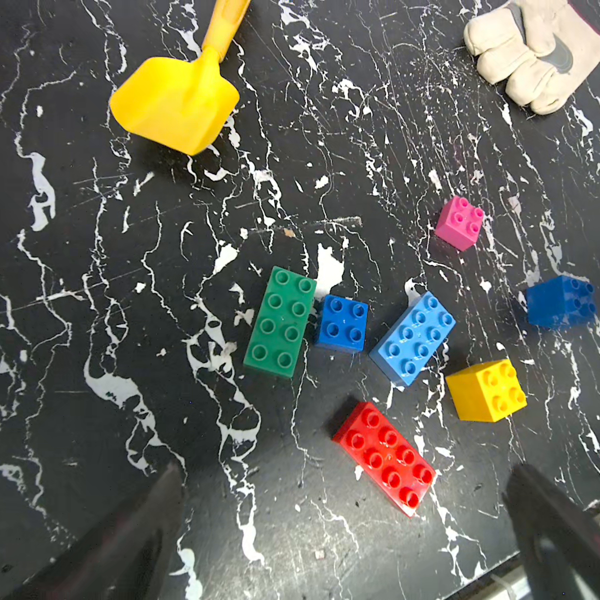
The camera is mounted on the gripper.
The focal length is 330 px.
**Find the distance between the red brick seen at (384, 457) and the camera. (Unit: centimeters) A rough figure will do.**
21 centimeters

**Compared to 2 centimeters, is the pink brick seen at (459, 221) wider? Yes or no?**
Yes

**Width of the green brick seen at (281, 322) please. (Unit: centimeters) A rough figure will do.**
3 centimeters

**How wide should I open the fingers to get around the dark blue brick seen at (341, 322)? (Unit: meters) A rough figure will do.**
0.03 meters

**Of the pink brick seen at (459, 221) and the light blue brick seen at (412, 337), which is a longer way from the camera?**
The pink brick

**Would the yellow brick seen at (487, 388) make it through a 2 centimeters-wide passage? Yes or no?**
No

